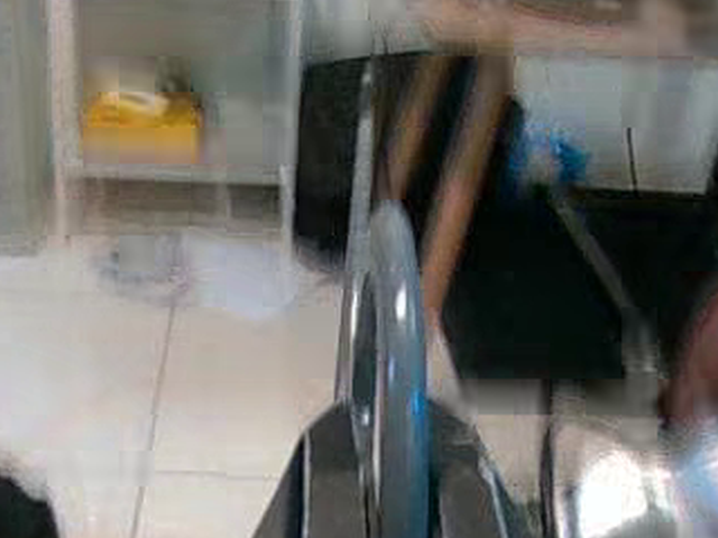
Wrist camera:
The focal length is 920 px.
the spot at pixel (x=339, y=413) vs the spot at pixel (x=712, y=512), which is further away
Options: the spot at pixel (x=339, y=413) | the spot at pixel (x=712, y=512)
the spot at pixel (x=712, y=512)

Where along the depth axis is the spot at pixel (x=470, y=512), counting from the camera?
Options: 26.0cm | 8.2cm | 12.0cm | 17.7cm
8.2cm

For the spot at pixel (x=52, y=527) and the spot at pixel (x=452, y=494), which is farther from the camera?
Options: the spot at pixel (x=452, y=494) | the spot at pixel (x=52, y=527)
the spot at pixel (x=52, y=527)

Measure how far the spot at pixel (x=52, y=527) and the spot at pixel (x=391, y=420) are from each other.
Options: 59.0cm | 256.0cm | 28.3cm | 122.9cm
122.9cm

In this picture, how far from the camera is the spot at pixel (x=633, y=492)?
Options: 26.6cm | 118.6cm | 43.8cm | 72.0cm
43.8cm

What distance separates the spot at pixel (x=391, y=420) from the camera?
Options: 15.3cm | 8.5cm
8.5cm

